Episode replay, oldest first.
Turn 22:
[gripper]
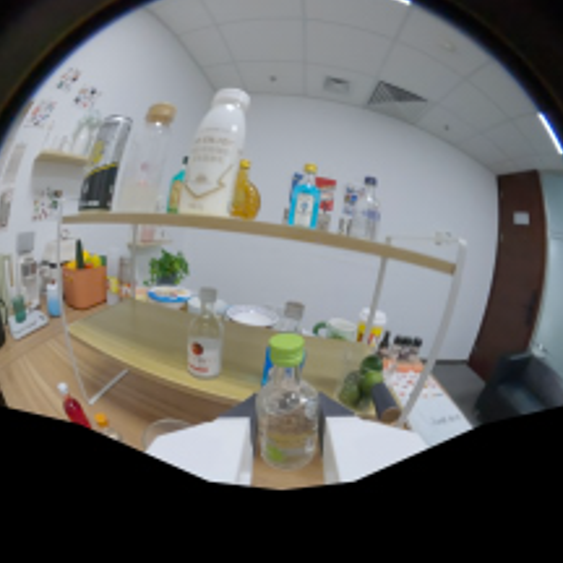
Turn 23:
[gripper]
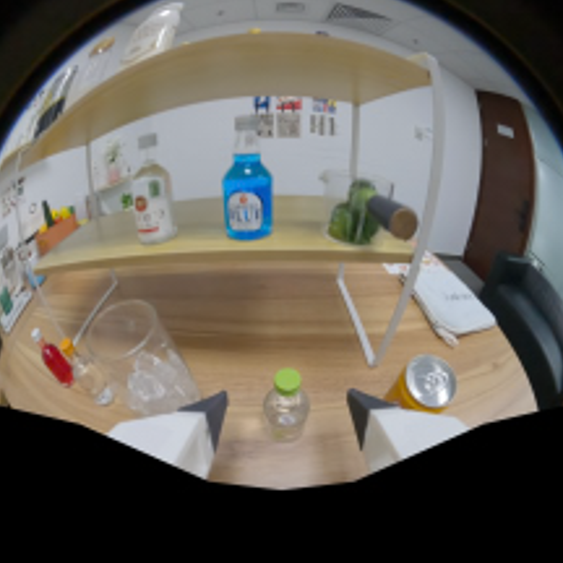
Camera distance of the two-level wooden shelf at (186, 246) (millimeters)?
Roughly 172 millimetres.
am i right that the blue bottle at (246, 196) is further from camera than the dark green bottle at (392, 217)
Yes.
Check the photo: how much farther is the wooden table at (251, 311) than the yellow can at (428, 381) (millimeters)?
Roughly 216 millimetres.
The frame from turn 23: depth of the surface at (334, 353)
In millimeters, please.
Roughly 280 millimetres.
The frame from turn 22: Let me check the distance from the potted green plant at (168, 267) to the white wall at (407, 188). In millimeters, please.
Roughly 2150 millimetres.
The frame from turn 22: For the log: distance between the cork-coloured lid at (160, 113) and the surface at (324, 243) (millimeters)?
Roughly 242 millimetres.
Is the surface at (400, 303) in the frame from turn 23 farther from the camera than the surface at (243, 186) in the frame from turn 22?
No.
